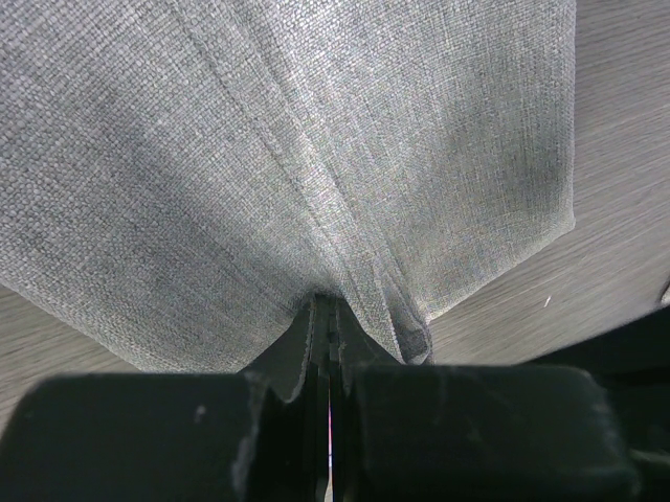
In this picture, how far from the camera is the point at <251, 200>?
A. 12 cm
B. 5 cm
A. 12 cm
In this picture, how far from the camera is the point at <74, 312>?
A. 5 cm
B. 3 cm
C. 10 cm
C. 10 cm
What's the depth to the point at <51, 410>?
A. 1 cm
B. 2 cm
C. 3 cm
C. 3 cm
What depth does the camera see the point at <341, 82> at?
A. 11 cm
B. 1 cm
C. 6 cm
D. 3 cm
A. 11 cm
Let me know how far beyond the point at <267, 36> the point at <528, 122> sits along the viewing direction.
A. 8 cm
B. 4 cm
B. 4 cm
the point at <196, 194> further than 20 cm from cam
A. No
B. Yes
A. No
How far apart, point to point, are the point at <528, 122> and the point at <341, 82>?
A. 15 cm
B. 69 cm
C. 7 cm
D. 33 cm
C. 7 cm
